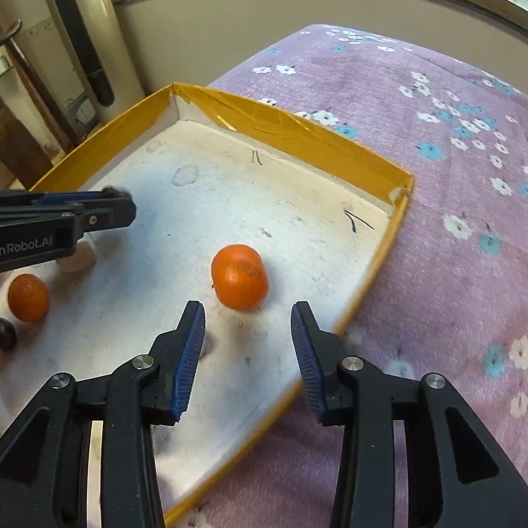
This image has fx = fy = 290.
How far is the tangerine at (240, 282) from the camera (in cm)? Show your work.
Real size ≈ 3.4 cm
Edges: (229, 245), (249, 309)
Size in pixels = √((249 − 229)² + (309 − 245)²) = 67 px
Distance from the camera = focal length × real size / size in pixels = 290 × 3.4 / 67 = 14.7 cm
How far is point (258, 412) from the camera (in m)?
0.127
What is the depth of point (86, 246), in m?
0.177
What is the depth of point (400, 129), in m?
0.236
